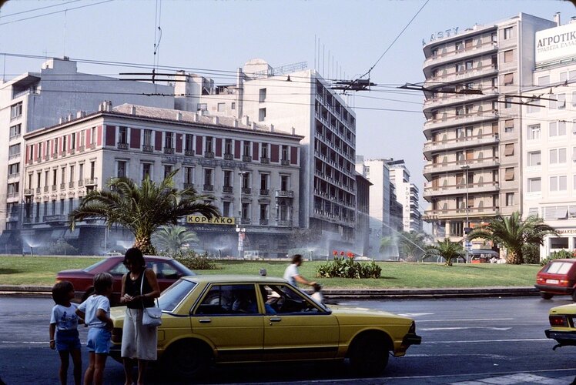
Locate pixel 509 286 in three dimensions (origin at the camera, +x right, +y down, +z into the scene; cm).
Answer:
(965, 408, 3238)

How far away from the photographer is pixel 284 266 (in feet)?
131

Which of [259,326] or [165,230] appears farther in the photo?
[165,230]

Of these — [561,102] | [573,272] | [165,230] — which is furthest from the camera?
[561,102]

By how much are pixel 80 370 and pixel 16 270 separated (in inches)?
1055

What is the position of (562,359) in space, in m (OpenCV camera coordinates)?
(4.35, 2.66, 11.77)

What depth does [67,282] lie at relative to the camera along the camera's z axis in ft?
26.2

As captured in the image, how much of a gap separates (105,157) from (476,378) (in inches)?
2869

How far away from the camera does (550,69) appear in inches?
3103

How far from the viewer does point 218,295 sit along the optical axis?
9.53 meters

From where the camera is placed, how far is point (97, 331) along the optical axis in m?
7.83

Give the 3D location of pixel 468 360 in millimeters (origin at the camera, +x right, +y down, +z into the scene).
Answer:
(2779, 2590, 11430)

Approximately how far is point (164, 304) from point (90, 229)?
69.2 meters

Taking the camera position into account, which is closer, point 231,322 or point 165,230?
point 231,322

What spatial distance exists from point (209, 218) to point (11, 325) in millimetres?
23982

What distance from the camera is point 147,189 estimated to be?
119 feet

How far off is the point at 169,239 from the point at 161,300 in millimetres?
43993

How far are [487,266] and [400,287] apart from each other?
1717 cm

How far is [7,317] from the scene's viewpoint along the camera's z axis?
16672 mm

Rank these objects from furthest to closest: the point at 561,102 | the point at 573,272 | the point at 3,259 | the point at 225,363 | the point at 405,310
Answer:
the point at 561,102 → the point at 3,259 → the point at 573,272 → the point at 405,310 → the point at 225,363

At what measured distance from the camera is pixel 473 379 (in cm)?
968

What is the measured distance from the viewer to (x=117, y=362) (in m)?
10.8

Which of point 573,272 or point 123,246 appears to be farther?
point 123,246
